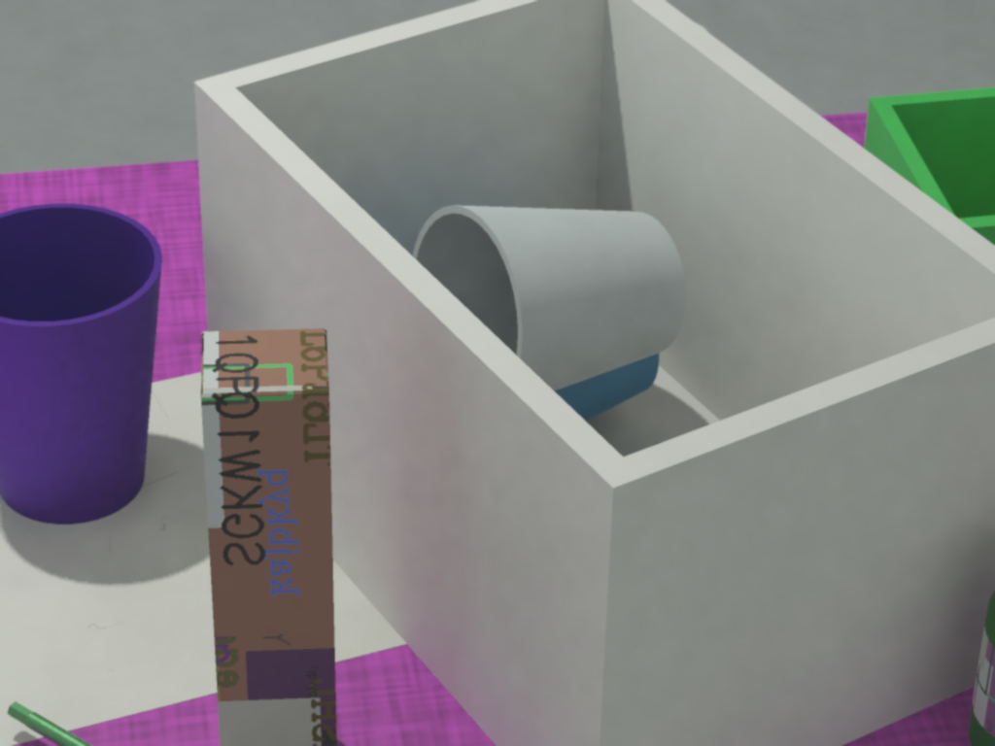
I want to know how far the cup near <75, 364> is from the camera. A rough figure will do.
111 centimeters.
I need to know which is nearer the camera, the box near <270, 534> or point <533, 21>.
The box near <270, 534>.
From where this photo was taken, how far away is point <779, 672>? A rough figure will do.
103 centimeters.
